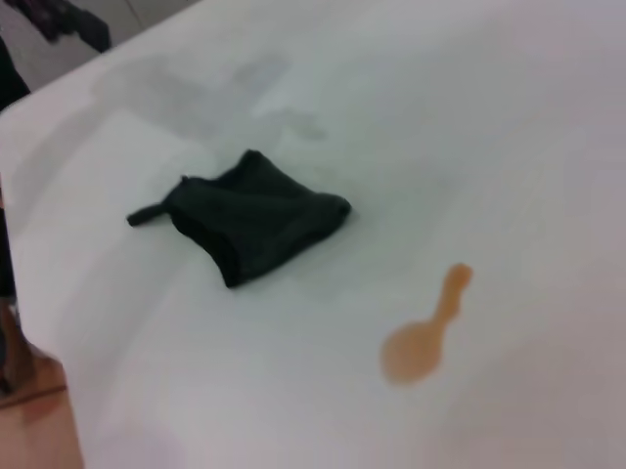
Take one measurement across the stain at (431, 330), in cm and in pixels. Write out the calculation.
Actual span ≈ 6.3 cm
Edges: (387, 380), (461, 298)
Span in the image = sqrt((461 - 387)^2 + (380 - 298)^2) = 110 px
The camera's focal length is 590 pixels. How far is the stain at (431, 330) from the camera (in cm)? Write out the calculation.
Distance = focal length * actual span / span in the image = 590 * 6.3 / 110 = 33.8 cm
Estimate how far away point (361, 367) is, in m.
0.33
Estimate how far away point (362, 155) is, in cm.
44.2
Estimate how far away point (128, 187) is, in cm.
50.3
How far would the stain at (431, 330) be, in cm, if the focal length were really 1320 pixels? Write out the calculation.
Distance = focal length * actual span / span in the image = 1320 * 6.3 / 110 = 75.6 cm
